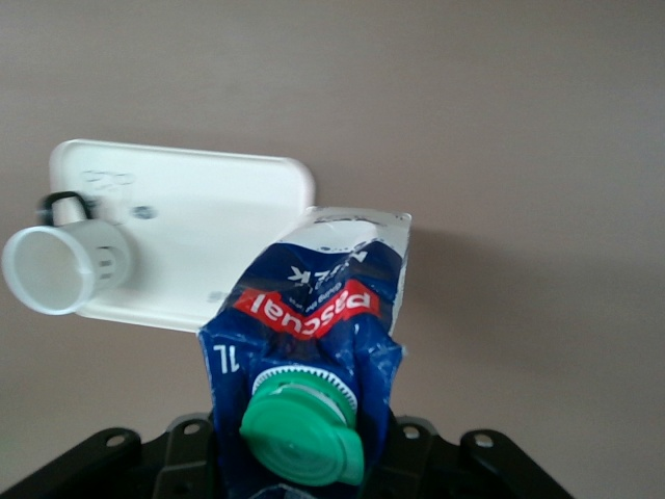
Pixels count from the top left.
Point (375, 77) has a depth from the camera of 16.5 inches.
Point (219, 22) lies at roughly 16.7 inches from the camera.
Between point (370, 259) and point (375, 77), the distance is 12.7 inches.
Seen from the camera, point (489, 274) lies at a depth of 17.8 inches.
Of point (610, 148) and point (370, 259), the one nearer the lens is point (370, 259).
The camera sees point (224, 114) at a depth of 17.5 inches.
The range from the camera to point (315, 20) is 16.2 inches.
